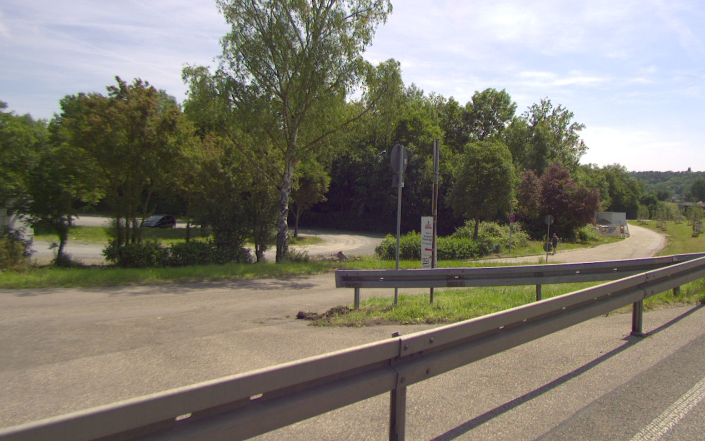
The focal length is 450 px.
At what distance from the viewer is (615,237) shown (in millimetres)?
55842

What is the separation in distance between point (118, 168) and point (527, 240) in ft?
111

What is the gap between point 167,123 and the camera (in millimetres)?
22855

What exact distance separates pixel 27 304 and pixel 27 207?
1675 centimetres

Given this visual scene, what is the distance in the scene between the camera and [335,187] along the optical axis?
5230cm

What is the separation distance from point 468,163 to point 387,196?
602 inches

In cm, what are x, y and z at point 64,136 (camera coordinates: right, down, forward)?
(-1336, -377, 2163)

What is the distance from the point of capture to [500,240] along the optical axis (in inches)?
1547

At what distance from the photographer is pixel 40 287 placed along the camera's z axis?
11.4 metres

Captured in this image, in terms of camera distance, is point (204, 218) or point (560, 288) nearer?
point (560, 288)

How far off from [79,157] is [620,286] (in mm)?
23240

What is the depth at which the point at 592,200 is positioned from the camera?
4984 cm

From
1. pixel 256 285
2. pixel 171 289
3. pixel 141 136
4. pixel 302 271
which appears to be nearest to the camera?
pixel 171 289

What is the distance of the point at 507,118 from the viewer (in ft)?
195

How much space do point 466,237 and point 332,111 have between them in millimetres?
18583

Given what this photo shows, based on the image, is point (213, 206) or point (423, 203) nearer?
point (213, 206)

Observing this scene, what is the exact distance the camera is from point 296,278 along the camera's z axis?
14.6 metres

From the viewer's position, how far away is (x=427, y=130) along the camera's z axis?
49872 millimetres

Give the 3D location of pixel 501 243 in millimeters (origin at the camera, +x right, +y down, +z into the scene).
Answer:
(12766, 1942, 38141)

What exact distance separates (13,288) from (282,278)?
667 centimetres

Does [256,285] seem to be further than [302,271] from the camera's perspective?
No

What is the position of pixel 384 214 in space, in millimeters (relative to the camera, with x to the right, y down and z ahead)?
(3705, -613, 50984)

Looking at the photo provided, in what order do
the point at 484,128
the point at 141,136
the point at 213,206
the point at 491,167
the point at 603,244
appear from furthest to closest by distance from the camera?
the point at 484,128 > the point at 603,244 > the point at 491,167 > the point at 213,206 > the point at 141,136
